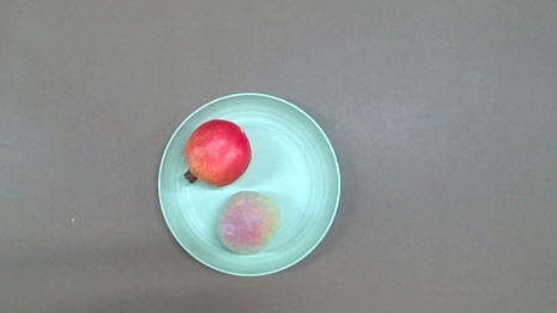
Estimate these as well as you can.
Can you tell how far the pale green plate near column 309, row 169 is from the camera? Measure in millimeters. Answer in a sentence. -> From the viewpoint of this photo, the pale green plate near column 309, row 169 is 597 mm away.
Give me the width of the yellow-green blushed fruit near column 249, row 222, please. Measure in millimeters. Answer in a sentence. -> Side to side, the width of the yellow-green blushed fruit near column 249, row 222 is about 65 mm.
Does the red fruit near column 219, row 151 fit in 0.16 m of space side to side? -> yep
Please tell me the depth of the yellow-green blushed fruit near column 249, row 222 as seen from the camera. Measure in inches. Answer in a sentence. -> The distance from the camera to the yellow-green blushed fruit near column 249, row 222 is 21.6 in.
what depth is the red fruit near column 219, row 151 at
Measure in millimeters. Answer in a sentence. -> In this image, the depth of the red fruit near column 219, row 151 is roughly 537 mm.
